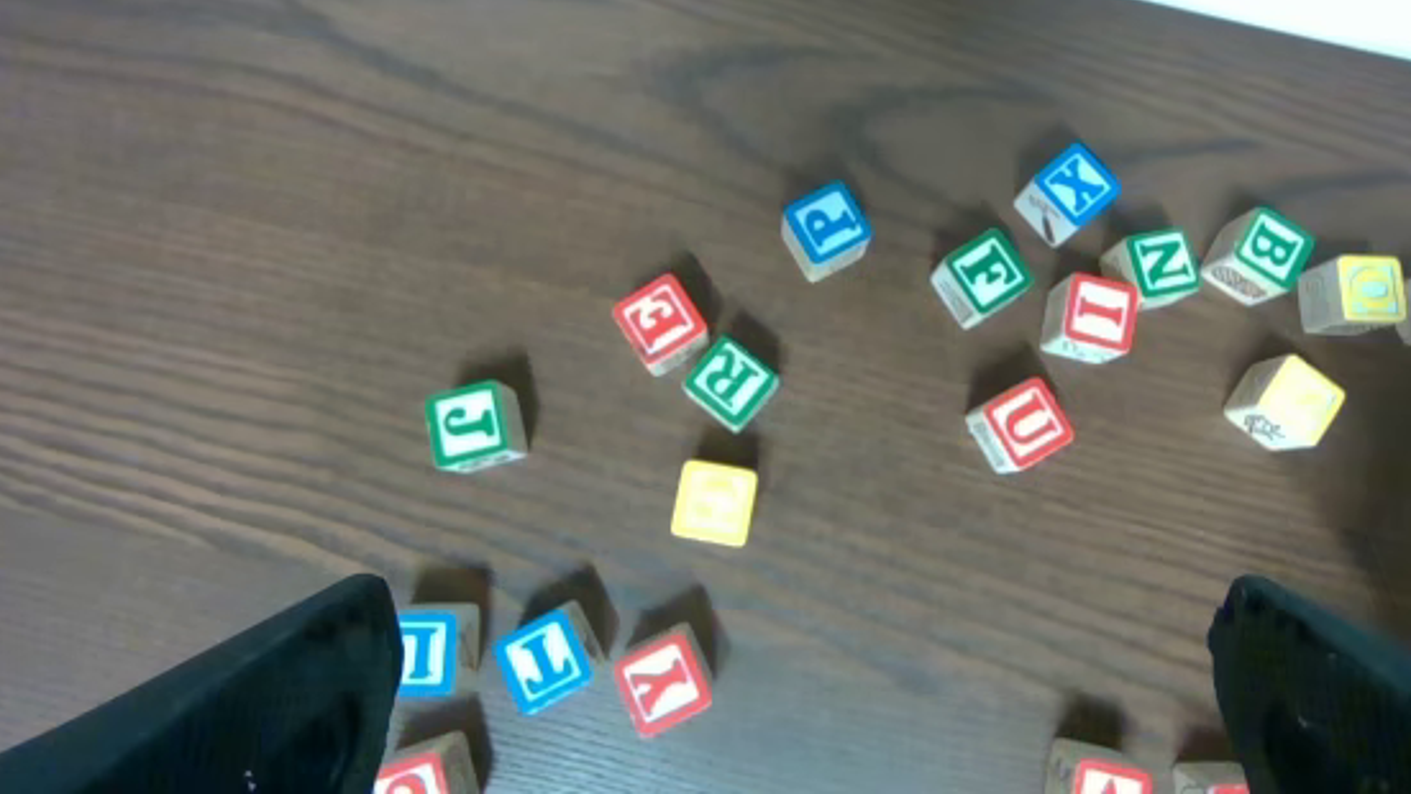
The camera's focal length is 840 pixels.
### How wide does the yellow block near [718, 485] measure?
Best guess: 3.1 cm.

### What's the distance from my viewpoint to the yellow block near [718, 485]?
Somewhere near 33.6 cm.

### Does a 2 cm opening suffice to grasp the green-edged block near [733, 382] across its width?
nope

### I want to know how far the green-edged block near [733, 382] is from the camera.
Estimated at 34.4 cm.

